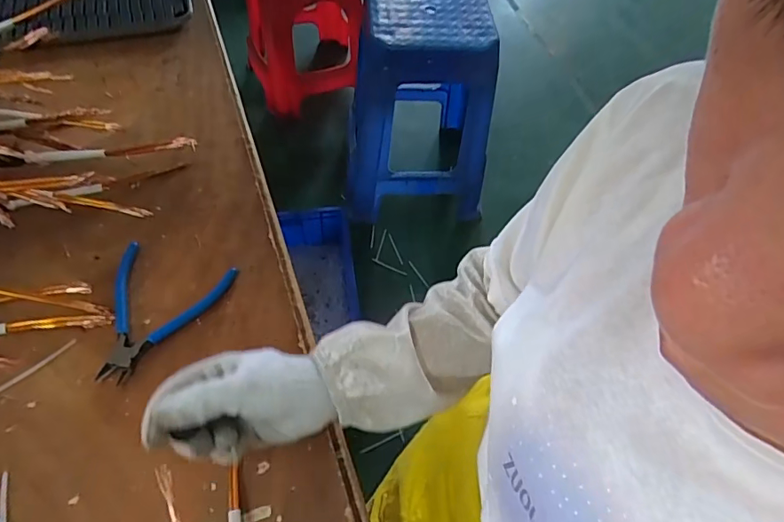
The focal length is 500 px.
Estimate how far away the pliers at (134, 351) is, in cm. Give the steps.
Edges: (136, 242), (100, 380)
Actual size parallel to the image plane ~ 13.7 cm
Apparent size = sqrt((136 - 100)**2 + (380 - 242)**2) = 143 px
Depth = focal length * actual size / apparent size = 500 * 13.7 / 143 = 47.9 cm
